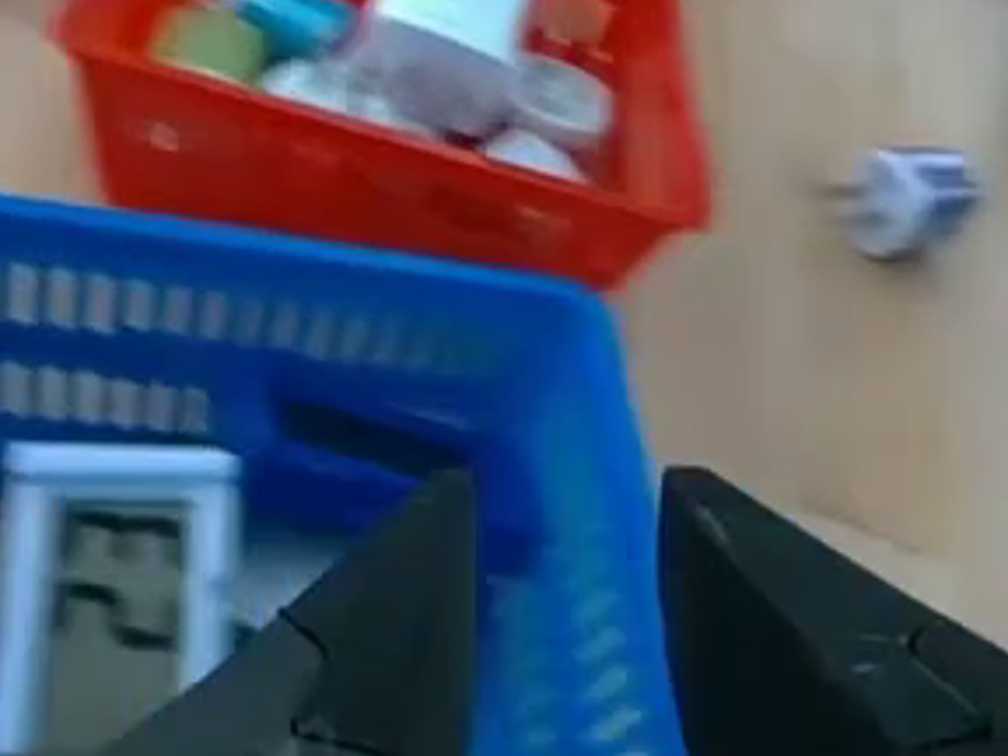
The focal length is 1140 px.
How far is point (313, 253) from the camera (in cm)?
21.4
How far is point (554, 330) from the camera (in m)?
0.23
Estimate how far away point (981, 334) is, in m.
0.37
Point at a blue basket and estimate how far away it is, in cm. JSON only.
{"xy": [57, 323], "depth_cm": 21.4}
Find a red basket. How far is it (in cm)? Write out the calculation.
Pixel: (215, 152)
Edge pixels: (72, 0), (689, 106)
Apparent size = √((689 − 72)² + (106 − 0)²) = 626 px
True size ≈ 15.3 cm
Distance from the camera = focal length × true size / apparent size = 1140 × 15.3 / 626 = 27.9 cm
